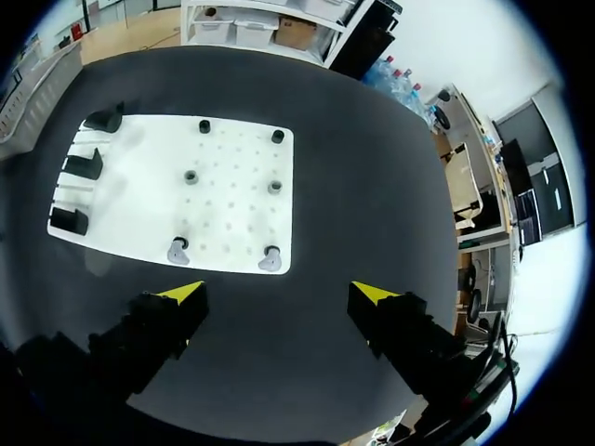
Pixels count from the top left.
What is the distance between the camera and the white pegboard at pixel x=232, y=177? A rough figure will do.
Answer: 18 cm.
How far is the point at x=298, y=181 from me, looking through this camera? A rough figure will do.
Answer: 21 cm.
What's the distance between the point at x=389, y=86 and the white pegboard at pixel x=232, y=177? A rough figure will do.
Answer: 162 cm.
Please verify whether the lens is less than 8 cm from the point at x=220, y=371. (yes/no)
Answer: No.
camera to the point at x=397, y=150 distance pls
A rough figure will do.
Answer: 28 cm.
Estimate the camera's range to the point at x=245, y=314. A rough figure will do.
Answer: 16 cm.
